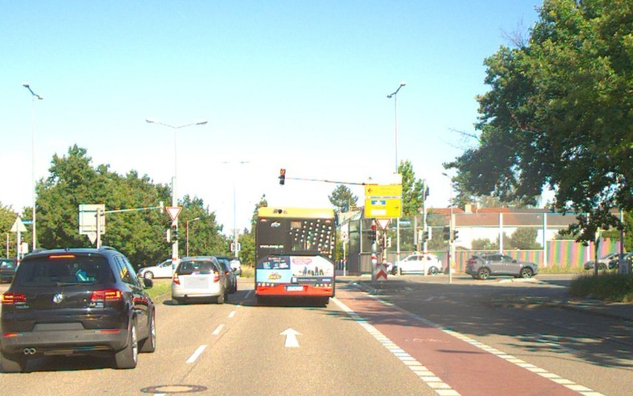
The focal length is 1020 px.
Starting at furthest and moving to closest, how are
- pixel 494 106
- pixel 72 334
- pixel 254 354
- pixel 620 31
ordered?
pixel 494 106, pixel 620 31, pixel 254 354, pixel 72 334

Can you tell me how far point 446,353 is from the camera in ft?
56.0

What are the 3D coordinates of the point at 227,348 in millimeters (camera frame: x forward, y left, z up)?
(17745, 1556, -2489)

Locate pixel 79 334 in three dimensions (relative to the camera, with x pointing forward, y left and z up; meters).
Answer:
(13.36, 3.10, -1.70)

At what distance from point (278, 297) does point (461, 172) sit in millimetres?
8568

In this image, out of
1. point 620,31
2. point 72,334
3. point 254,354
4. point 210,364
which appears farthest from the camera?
point 620,31

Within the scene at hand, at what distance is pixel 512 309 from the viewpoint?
32660mm

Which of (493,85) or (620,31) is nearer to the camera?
(620,31)

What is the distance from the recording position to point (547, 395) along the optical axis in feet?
39.1

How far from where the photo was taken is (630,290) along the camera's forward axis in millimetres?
33699

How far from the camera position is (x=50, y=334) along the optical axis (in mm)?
13328

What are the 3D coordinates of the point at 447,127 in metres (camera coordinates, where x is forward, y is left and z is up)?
(37.66, -4.80, 2.43)

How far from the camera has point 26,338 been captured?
1334cm

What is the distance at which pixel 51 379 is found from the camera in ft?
44.3

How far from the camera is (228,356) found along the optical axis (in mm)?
15927

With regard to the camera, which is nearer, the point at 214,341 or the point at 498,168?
the point at 214,341

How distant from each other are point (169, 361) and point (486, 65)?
24207mm

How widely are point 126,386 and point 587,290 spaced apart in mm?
28324

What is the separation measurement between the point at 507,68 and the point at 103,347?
86.2ft

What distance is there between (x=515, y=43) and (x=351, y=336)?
18376 millimetres

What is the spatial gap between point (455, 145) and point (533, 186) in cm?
384

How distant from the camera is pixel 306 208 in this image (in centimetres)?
3225

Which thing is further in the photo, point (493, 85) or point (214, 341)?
point (493, 85)
